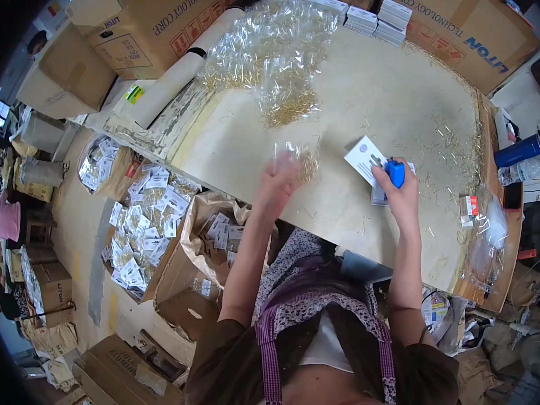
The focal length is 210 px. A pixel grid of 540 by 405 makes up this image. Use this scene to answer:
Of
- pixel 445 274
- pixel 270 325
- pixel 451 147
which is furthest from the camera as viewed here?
pixel 451 147

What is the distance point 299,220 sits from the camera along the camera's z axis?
414 millimetres

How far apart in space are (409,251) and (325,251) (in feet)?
1.084

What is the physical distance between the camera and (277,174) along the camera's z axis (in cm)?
37.3

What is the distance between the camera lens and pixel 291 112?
1.416 feet

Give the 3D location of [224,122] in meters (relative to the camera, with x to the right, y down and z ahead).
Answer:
(-0.111, -0.192, 0.464)

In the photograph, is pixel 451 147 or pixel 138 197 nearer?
pixel 451 147

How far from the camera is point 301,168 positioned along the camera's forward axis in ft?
1.224

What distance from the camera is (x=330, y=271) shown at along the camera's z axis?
1.721 feet

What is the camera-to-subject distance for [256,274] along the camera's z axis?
384mm

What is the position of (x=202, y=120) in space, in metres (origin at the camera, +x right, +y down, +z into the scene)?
(-0.174, -0.206, 0.472)

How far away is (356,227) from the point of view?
39.9cm

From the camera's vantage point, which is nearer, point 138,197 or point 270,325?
point 270,325

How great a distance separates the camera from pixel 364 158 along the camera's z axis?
29.2 centimetres

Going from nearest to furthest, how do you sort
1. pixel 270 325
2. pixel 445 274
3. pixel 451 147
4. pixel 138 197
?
1. pixel 270 325
2. pixel 445 274
3. pixel 451 147
4. pixel 138 197

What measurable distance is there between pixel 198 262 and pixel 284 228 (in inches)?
12.21

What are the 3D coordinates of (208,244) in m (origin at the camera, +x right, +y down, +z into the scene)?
(-0.248, 0.167, 0.795)

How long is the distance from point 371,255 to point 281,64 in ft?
1.629

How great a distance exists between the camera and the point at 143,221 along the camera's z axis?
2.251 ft

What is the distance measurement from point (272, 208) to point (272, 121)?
0.204m

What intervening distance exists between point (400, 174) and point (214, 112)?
43.6 centimetres

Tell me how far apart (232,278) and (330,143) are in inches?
13.78
